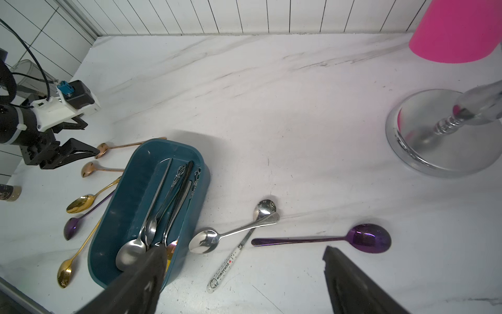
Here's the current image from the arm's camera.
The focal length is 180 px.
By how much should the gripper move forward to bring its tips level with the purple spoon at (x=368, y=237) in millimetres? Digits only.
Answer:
122
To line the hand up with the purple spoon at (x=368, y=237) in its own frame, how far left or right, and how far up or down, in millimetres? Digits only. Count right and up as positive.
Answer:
[184, -127]
